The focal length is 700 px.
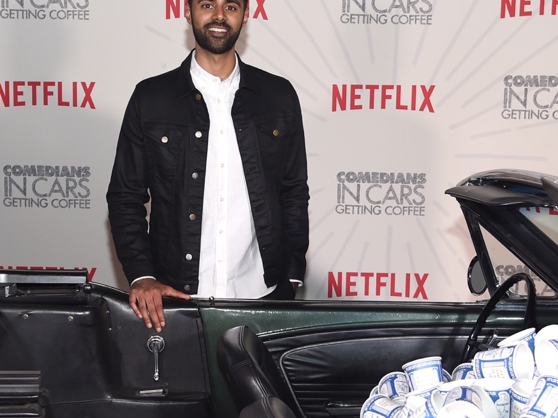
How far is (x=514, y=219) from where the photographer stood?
5.80ft

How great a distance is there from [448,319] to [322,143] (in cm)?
183

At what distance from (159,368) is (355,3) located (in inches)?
92.2

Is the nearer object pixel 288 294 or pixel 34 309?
pixel 34 309

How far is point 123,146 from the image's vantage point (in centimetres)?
251

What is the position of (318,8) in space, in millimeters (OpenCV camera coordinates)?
(206, -1040, 3627)

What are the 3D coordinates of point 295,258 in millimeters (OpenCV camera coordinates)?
(59, 183, 2599)

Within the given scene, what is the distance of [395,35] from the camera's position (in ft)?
12.0

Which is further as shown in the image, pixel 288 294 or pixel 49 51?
pixel 49 51

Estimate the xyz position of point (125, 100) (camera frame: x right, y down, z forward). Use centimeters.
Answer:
(-81, -58, 366)

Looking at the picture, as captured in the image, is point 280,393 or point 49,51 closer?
point 280,393

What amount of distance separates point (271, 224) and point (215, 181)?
253 mm

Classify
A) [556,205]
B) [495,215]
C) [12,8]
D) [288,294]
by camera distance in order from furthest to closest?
[12,8] → [288,294] → [495,215] → [556,205]

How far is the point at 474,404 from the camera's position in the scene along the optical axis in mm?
1323

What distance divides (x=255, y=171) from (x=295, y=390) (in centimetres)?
84

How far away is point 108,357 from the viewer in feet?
6.46

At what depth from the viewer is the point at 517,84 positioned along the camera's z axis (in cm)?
371

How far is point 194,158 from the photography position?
8.15 ft

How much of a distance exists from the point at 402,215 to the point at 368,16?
106 centimetres

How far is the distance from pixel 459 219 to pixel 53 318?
2.47 meters

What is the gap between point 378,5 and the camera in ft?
11.9

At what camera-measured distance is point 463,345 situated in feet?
6.55

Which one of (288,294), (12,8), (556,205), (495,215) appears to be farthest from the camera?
(12,8)
